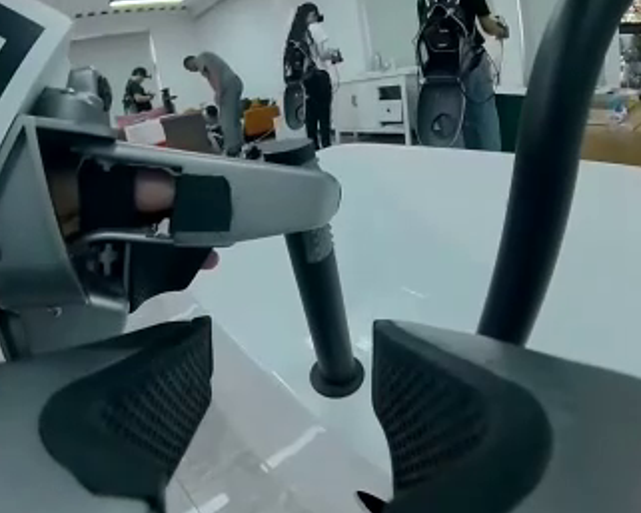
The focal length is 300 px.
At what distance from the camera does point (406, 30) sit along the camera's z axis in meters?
3.528

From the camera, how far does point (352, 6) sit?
361.7cm

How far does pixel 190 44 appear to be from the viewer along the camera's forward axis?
4.876 metres

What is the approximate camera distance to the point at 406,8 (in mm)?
3326

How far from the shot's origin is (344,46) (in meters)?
4.089

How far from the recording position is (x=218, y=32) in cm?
534.1

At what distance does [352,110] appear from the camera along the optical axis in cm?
403.4
